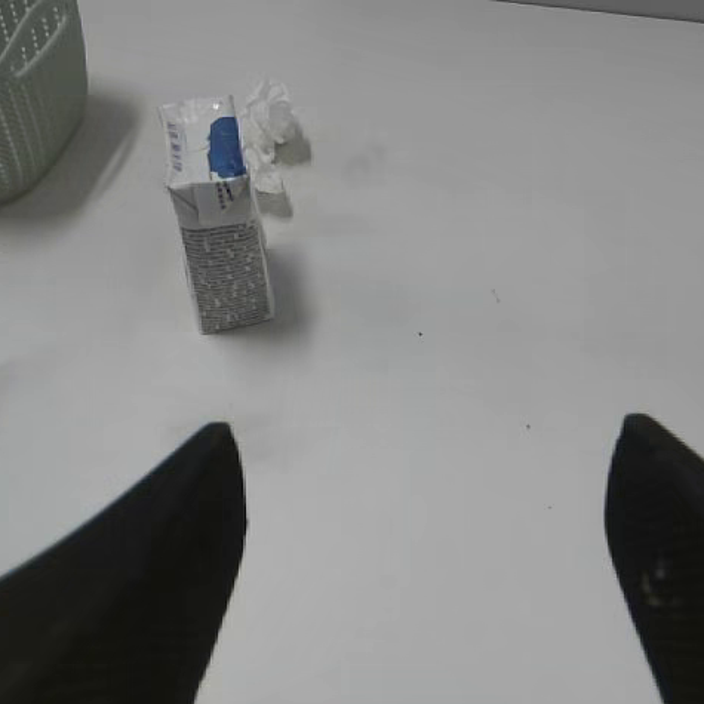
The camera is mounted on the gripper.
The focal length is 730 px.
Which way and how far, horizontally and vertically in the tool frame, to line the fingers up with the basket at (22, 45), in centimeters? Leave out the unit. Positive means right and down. [-21.1, -4.9]
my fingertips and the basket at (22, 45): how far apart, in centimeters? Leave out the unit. 39.0
